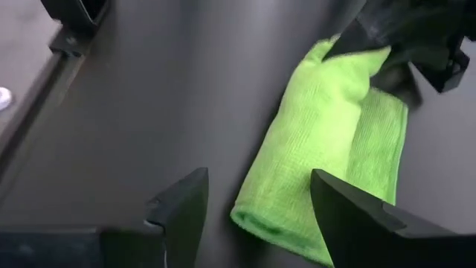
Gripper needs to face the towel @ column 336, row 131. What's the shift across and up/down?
right 45 millimeters, up 10 millimeters
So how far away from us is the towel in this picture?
137 millimeters
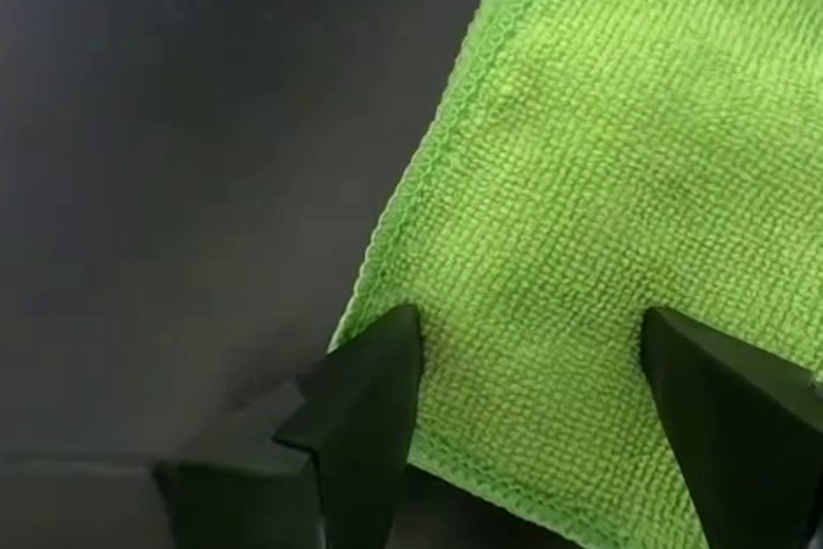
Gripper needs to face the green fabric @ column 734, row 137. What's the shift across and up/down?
right 41 millimeters, up 37 millimeters
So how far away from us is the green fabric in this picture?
115 millimeters
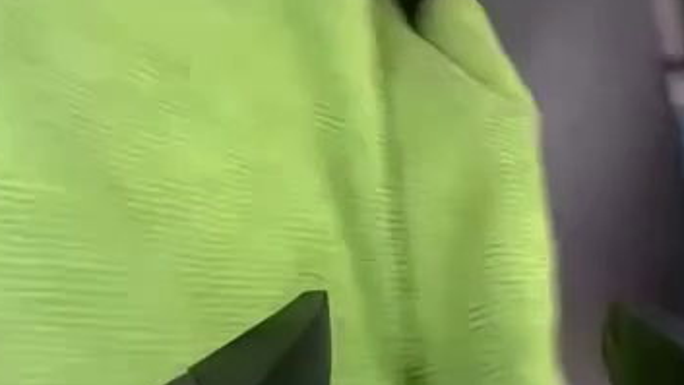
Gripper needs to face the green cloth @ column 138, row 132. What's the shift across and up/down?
left 72 millimeters, up 26 millimeters
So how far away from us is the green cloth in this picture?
140 millimeters
